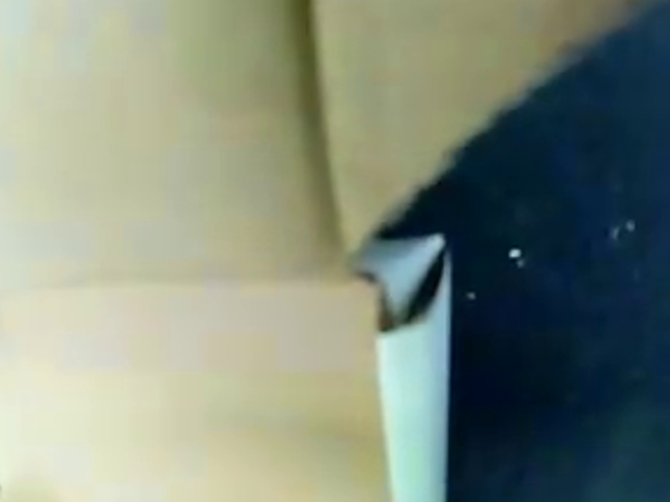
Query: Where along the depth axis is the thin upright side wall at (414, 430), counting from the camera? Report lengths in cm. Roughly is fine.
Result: about 6 cm
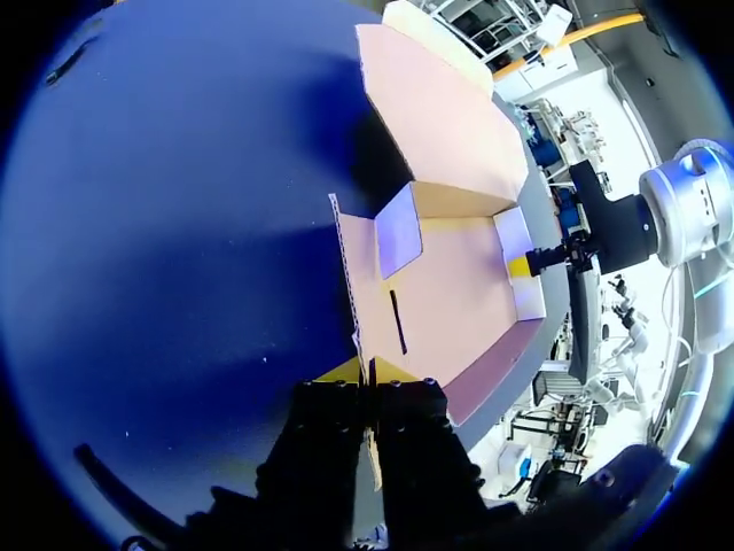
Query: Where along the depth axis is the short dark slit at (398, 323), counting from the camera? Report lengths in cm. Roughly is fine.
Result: about 15 cm
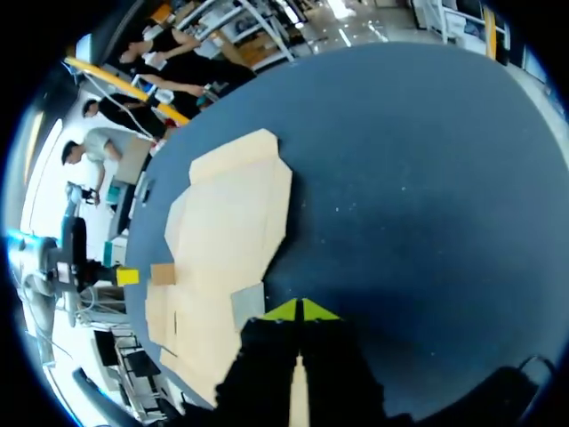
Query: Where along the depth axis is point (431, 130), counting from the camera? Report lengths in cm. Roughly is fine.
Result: about 13 cm
